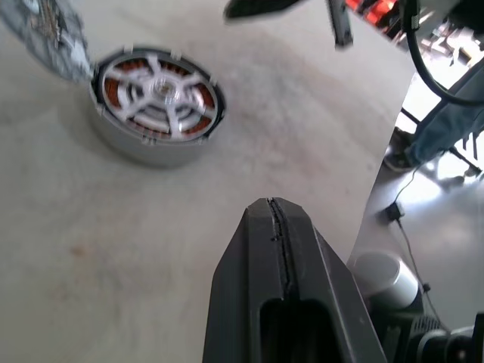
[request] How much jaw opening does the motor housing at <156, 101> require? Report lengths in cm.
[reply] 8.5
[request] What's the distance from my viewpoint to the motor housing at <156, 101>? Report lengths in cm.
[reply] 20.7
